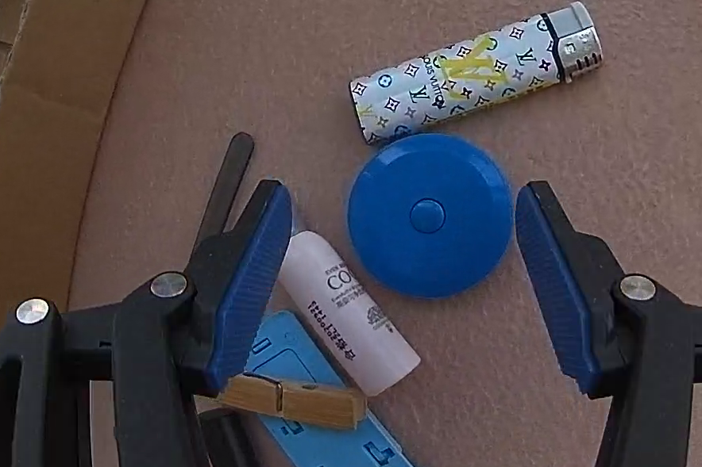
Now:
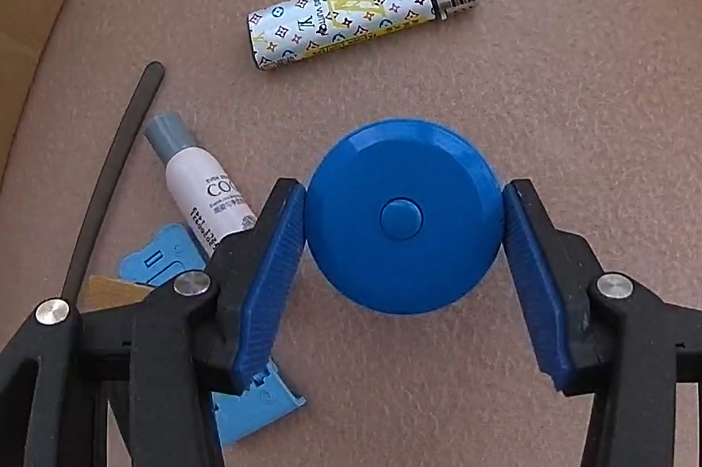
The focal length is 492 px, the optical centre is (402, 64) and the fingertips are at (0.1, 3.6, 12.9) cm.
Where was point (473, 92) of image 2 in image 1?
[601, 161]
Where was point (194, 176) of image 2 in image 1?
[310, 266]
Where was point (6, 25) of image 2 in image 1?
[63, 92]
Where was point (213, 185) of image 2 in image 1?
[333, 277]
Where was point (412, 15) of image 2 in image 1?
[536, 81]
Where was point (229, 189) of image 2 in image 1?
[350, 279]
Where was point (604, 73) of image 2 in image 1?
out of view
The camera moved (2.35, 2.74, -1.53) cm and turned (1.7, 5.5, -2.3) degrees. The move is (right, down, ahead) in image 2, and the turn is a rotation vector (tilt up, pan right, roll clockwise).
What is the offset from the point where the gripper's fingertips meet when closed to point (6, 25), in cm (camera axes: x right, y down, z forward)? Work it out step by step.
Same point in image 1: (63, 92)
Lens distortion: too large to triangulate
Depth ≈ 15.8 cm
Right of the camera ≈ -16.8 cm
Down from the camera ≈ -1.7 cm
From the fingertips = (right, down, depth) - fingertips = (-16.8, -1.7, 15.8) - (0.1, 3.6, 12.9) = (-16.9, -5.3, 2.9) cm
Between the fingers? no
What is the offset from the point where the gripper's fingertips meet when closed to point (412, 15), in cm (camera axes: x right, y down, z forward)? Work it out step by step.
Same point in image 1: (536, 81)
Lens distortion: small
With the camera's turn undone = (536, 81) rotated by (-1.7, -5.5, 2.3) degrees = (486, 99)
Shift in y = 99 - 15 = 84 px
Pixels from centre = 99 - 64 = 35 px
Depth = (focal length · move down - pixels from centre · move ahead) / shift = (492 · 2.74 - 35 · (-1.53)) / 84 = (1348.08 - (-53.55)) / 84 = 1401.63 / 84 = 16.7 cm
Right of the camera = (x - centre x) · depth / focal length = (412 - 402) · 16.7 / 492 = 0.3 cm
Down from the camera = (y - centre y) · depth / focal length = (15 - 64) · 16.7 / 492 = -1.7 cm
From the fingertips = (right, down, depth) - fingertips = (0.3, -1.7, 16.7) - (0.1, 3.6, 12.9) = (0.2, -5.3, 3.8) cm
Between the fingers? no
